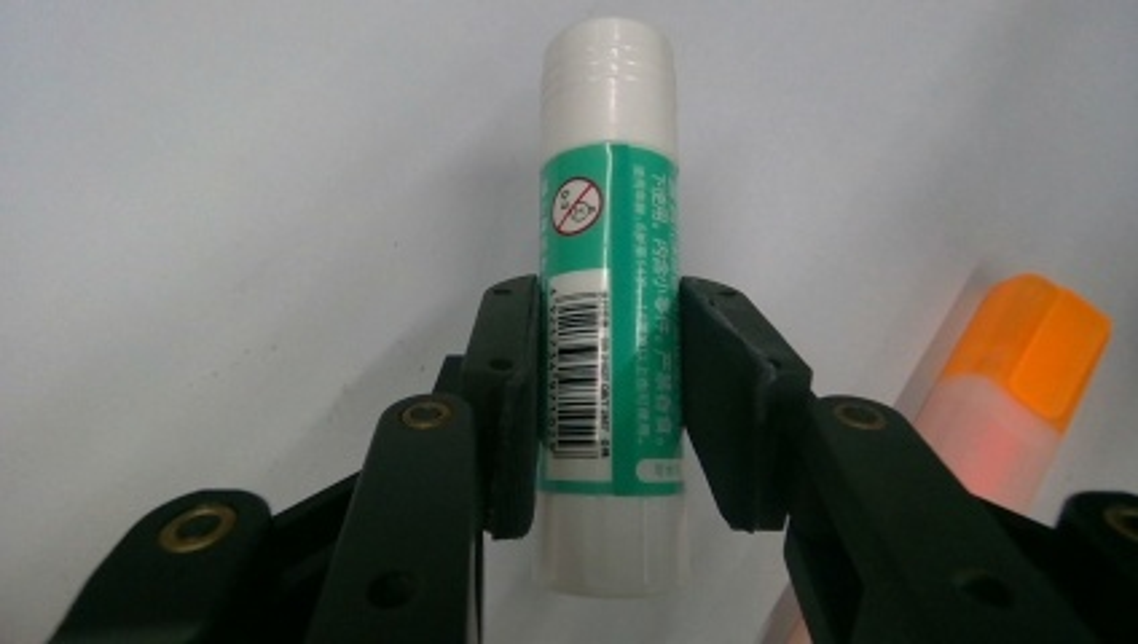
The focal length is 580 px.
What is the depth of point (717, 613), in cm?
12.3
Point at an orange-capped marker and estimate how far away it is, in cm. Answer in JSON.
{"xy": [1002, 403], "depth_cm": 12.8}
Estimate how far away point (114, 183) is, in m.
0.131
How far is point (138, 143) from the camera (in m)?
0.135
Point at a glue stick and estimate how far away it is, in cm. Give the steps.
Location: (610, 473)
Edge pixels: (543, 307), (675, 307)
Apparent span = 675 - 543 = 132 px
Real span ≈ 1.9 cm
Depth = focal length × real span / apparent span = 580 × 1.9 / 132 = 8.3 cm
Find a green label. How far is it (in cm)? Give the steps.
Location: (610, 261)
Edge pixels: (610, 146), (610, 492)
Apparent span = 492 - 146 = 346 px
Real span ≈ 5.0 cm
Depth = focal length × real span / apparent span = 580 × 5.0 / 346 = 8.4 cm
